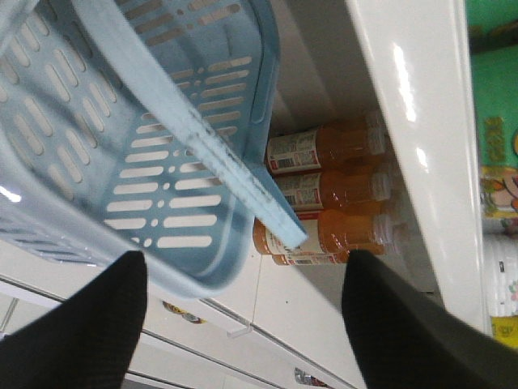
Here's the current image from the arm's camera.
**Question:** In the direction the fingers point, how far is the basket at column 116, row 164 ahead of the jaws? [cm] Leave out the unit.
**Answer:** 25.6

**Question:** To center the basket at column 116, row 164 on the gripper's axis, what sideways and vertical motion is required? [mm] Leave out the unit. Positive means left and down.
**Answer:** (120, 54)

